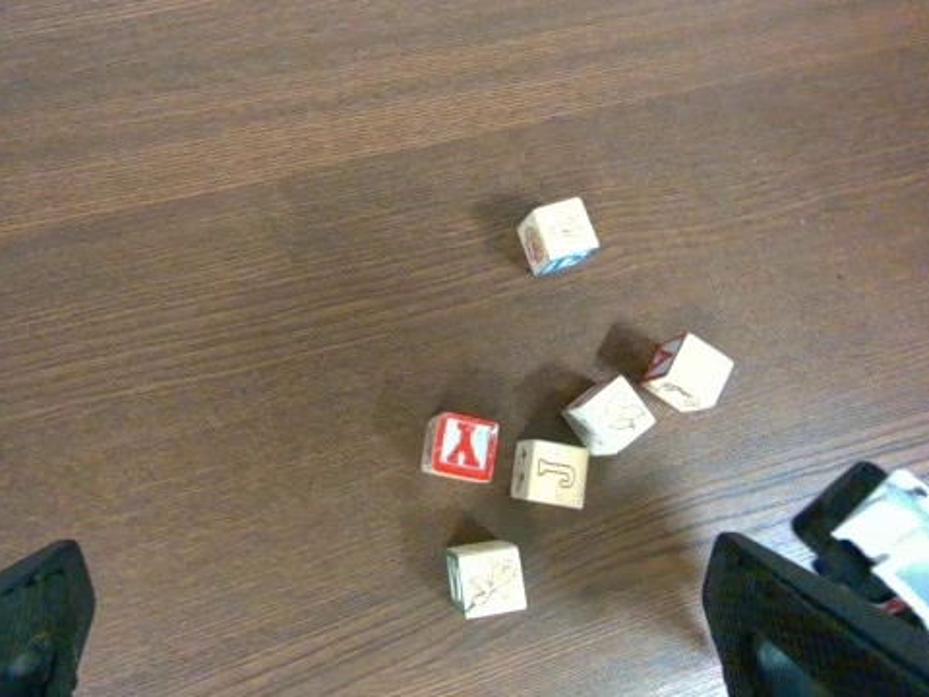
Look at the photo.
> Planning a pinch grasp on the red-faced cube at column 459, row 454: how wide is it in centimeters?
3.4 centimetres
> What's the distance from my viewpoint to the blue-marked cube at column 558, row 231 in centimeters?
34.4 centimetres
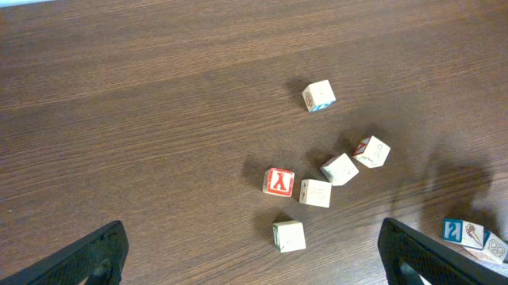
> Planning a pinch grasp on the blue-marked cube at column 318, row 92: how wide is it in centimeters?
3.8 centimetres
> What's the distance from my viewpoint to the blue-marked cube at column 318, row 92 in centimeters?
34.4 centimetres
